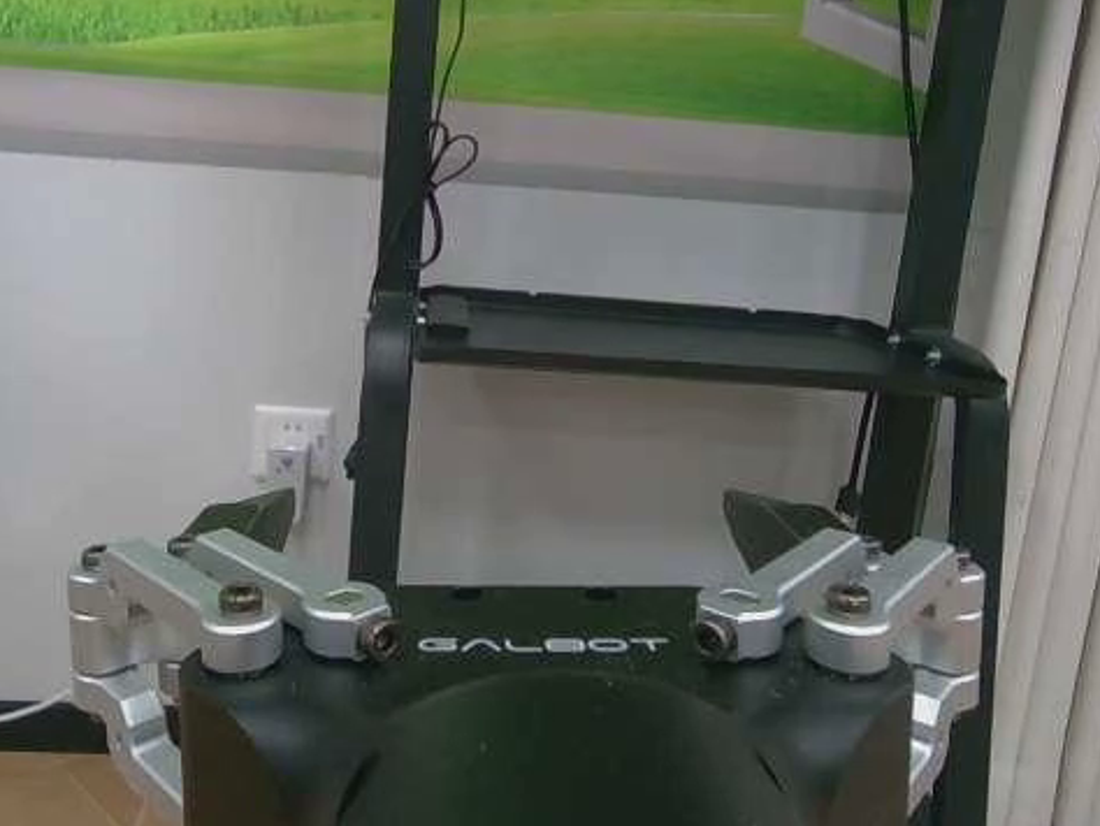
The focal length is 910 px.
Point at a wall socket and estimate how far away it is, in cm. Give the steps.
Location: (279, 425)
Endpoints: (251, 446), (333, 446)
Span in pixels = 333 − 251 = 82 px
Physical span ≈ 8.9 cm
Depth = focal length × physical span ÷ span in pixels = 910 × 8.9 ÷ 82 = 98.8 cm
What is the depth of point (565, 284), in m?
0.999
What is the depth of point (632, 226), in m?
0.993
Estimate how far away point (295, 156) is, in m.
0.949
